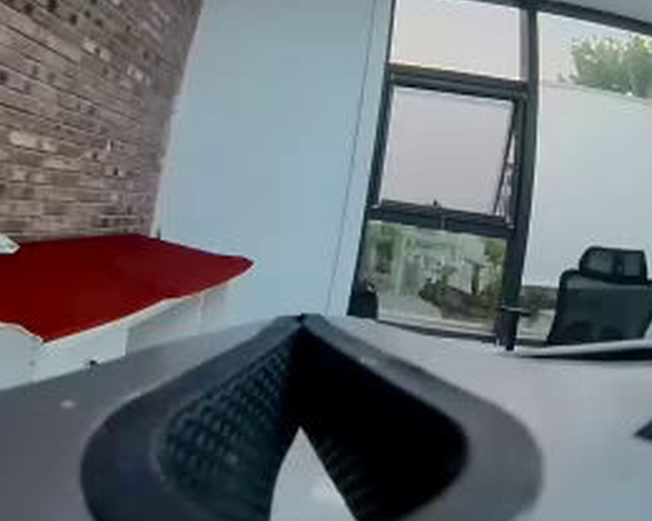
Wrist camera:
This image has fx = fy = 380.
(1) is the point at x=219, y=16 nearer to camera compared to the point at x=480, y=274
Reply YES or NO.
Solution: YES
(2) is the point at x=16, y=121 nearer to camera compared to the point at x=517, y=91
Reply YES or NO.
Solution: YES
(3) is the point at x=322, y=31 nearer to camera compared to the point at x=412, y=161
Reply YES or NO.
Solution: YES
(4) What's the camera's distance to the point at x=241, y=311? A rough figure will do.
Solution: Roughly 205 centimetres
